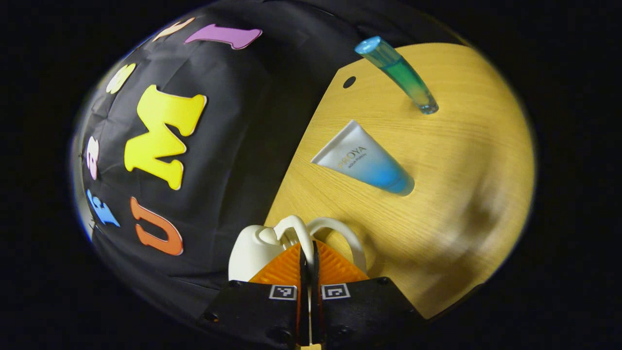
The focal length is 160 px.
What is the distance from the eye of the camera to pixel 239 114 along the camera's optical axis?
335 millimetres

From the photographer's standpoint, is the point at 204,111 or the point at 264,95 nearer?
the point at 204,111

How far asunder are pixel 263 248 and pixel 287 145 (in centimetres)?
36.4

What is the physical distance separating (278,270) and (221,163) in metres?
0.37

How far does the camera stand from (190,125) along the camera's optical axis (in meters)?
0.29

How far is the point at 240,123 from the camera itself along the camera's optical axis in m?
0.34

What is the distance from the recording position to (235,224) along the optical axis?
0.44 meters

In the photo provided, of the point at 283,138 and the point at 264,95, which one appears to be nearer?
the point at 264,95

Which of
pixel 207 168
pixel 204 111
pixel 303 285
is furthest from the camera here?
pixel 207 168

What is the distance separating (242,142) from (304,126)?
0.20 m

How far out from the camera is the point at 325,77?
1.455 ft

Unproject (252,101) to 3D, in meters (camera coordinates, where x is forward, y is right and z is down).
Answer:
(0.339, -0.150, -0.223)

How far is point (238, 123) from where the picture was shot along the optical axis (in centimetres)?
34.2

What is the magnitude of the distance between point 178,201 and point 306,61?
0.68 m

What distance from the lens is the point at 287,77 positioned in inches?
14.84

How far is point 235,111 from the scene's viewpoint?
0.33m

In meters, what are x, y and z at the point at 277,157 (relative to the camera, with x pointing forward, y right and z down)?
(0.440, -0.096, -0.064)
